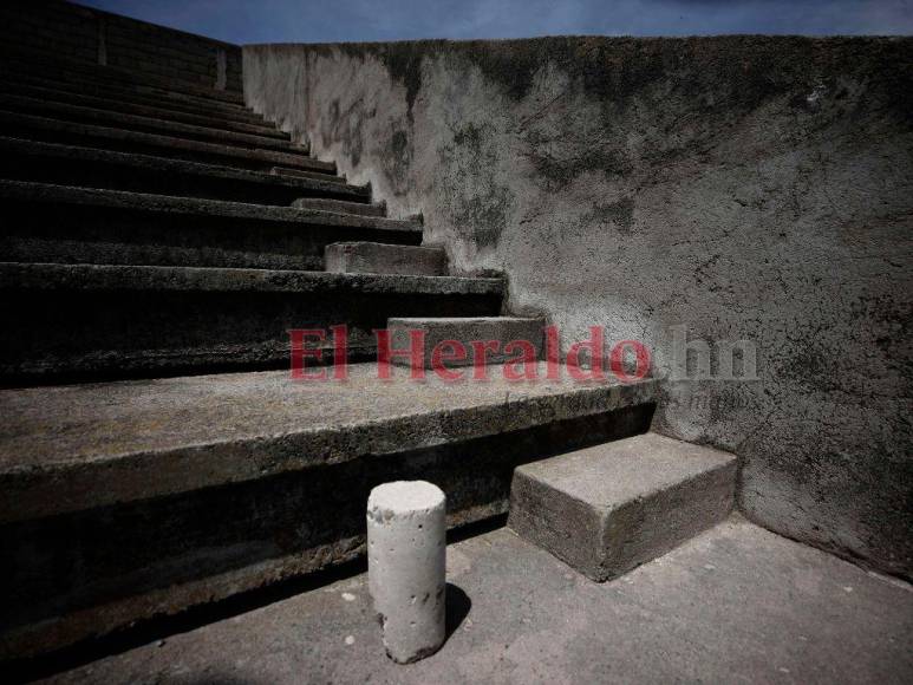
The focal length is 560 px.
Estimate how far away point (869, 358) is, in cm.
136.0
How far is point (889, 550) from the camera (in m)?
1.353
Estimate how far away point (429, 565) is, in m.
1.081
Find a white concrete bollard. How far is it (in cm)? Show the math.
Location: (408, 566)
Opposite edges: (405, 481), (412, 660)
Size in pixels = √((412 − 405)² + (660 − 481)²) = 179 px
Actual size ≈ 34.4 cm
Depth = focal length × actual size ÷ size in pixels = 560 × 34.4 ÷ 179 = 107.6 cm
